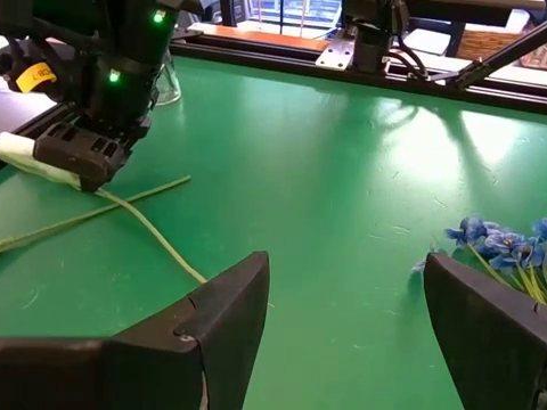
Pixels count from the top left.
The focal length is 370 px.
For pixel <180, 147> versus pixel <370, 325>, the deeper object is pixel <180, 147>.
Between pixel <57, 183> and pixel <156, 300>, the object deeper in the scene is pixel <57, 183>.
In camera coordinates, pixel <507, 309> has a depth of 0.067 m.
Out of pixel <246, 335> and pixel <345, 37>, the one further from the camera is pixel <345, 37>.
The 3D distance between pixel <156, 300> and pixel <246, 335> comes to 0.242 m.
The segment joining pixel <57, 183> and pixel <180, 147> has a length of 0.137 m.
